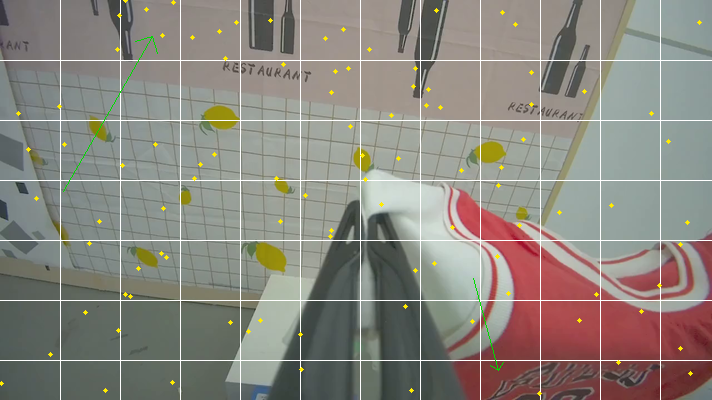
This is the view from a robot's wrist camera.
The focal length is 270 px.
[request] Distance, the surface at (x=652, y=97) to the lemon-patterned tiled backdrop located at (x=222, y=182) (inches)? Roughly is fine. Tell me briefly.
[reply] Looks like 47 in.
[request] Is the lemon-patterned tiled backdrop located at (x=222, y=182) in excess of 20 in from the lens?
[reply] Yes.
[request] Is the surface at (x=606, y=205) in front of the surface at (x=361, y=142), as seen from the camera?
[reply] No.
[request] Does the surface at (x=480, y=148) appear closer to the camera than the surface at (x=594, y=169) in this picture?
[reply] Yes.
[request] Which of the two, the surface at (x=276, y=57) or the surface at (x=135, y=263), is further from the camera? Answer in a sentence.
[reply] The more distant is the surface at (x=135, y=263).
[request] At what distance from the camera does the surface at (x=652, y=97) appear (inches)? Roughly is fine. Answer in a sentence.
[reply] That's 29 in.
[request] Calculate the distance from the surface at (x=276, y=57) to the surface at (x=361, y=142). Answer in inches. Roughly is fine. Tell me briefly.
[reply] Looks like 9 in.
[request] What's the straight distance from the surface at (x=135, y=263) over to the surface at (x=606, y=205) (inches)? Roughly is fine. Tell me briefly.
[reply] Roughly 57 in in a straight line.
